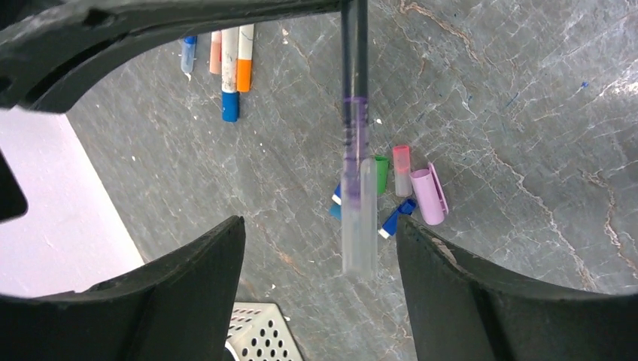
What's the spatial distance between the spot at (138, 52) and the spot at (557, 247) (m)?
0.265
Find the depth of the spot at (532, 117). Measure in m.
0.202
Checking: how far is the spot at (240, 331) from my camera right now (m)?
0.369
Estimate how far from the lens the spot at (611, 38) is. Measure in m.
0.171
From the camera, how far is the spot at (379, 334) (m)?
0.338
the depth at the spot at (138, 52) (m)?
0.117
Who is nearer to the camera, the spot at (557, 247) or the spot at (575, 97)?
spot at (575, 97)
